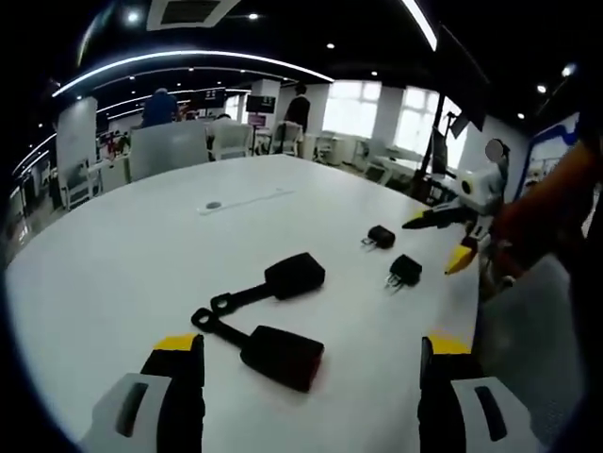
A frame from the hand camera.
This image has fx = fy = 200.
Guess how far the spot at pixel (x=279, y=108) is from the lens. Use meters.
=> 5.224
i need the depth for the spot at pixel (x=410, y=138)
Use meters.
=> 3.557
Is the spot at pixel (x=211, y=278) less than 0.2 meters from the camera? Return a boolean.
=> False
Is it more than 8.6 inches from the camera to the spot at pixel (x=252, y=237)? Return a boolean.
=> True
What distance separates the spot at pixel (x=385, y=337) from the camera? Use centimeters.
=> 21.5
